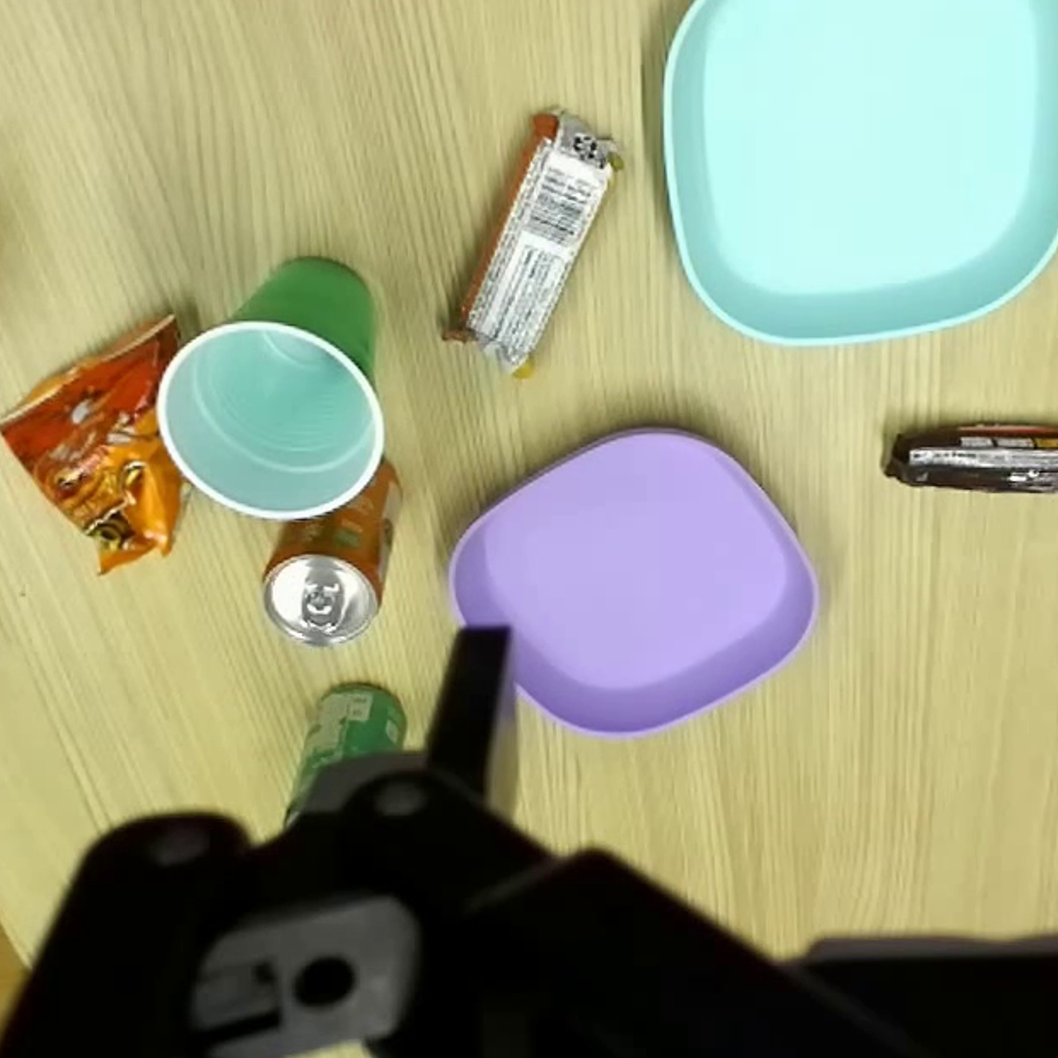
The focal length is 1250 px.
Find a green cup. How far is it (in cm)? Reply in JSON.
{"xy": [325, 309], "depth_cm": 53.8}
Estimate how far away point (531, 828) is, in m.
0.822
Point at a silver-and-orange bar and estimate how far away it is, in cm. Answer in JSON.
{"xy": [536, 244], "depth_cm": 57.9}
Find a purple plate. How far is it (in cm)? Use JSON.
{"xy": [633, 584], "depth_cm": 71.7}
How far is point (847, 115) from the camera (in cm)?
57.7
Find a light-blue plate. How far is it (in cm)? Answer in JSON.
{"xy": [876, 133], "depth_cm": 58.1}
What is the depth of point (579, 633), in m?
0.733
